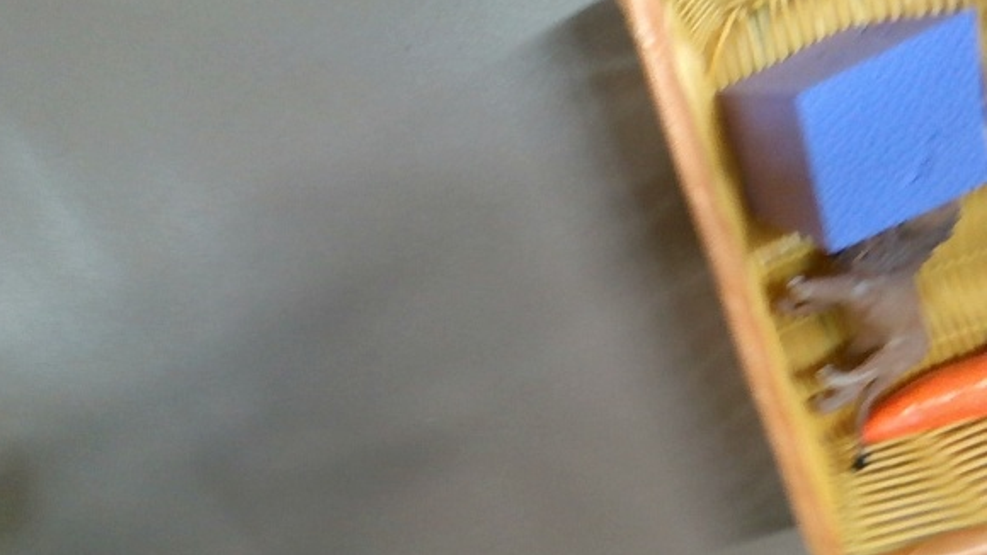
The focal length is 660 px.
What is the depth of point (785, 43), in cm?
27.0
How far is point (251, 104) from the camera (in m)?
0.30
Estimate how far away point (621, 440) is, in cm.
34.9
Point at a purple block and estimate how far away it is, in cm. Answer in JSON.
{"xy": [858, 125], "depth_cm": 22.4}
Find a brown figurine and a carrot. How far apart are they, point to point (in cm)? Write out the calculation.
Brown figurine: pixel (868, 310), depth ~ 28.5 cm
Carrot: pixel (936, 397), depth ~ 30.9 cm
Gap across the image ~ 6.2 cm
Depth gap = 30.9 - 28.5 = 2.4 cm
Total distance = sqrt(gap across the image**2 + depth gap**2) = sqrt(6.2**2 + 2.4**2) = 6.6 cm
